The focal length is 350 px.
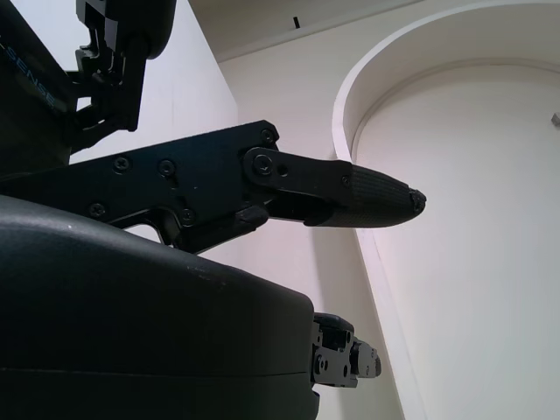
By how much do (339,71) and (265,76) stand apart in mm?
303

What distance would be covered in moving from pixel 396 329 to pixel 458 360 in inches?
8.55

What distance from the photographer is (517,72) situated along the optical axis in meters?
1.09

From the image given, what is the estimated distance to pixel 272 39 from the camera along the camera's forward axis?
146.9cm

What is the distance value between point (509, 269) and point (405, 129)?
1.710 feet

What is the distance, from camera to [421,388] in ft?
2.32

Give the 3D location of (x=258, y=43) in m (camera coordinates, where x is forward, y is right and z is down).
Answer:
(1.487, -0.124, -0.728)

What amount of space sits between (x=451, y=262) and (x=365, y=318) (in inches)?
10.36

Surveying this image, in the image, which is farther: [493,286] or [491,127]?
[491,127]

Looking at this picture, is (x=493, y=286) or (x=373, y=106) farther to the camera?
(x=373, y=106)

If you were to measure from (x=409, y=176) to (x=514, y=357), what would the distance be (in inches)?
20.68

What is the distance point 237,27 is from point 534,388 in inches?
66.00

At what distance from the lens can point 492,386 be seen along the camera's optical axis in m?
0.68

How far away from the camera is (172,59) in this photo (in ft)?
2.03

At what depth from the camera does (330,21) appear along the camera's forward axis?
1405mm

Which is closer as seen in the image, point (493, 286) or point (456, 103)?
point (493, 286)

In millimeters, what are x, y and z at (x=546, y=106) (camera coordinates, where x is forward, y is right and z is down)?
(1006, 766, -309)

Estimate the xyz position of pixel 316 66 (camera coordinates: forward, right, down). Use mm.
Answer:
(1344, 114, -564)

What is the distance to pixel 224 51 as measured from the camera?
5.052ft

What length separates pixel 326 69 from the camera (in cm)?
132.4

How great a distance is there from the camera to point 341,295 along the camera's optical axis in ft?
3.19
